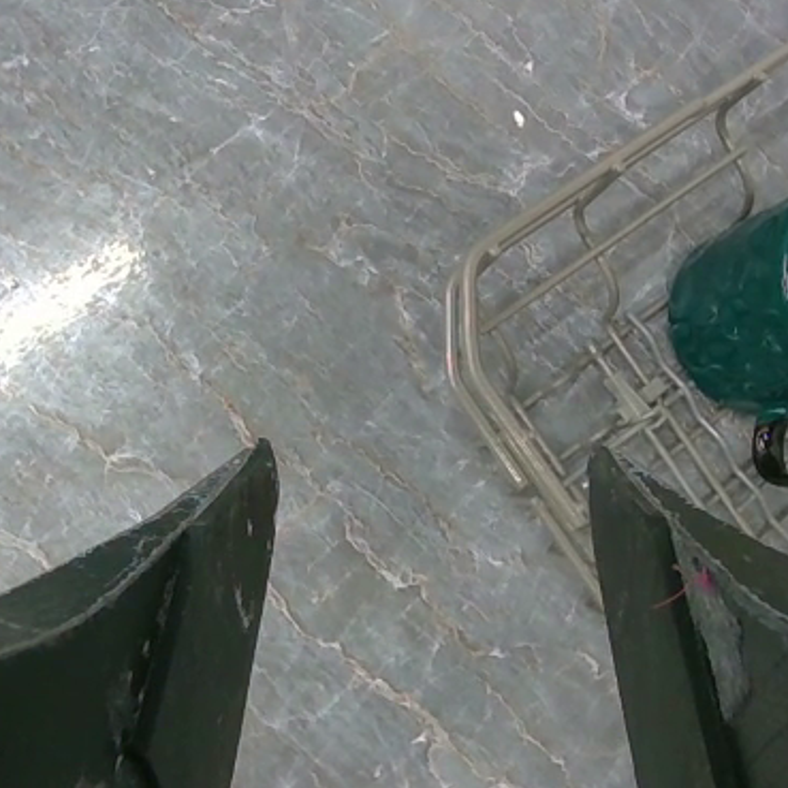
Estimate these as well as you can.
**After the gripper moves 90 millimeters in its pointing direction, are the fingertips beyond the point level with the dish rack at column 562, row 368? Answer yes or no.**
No.

**To avoid the dish rack at column 562, row 368, does the gripper go right or left?**
Left.

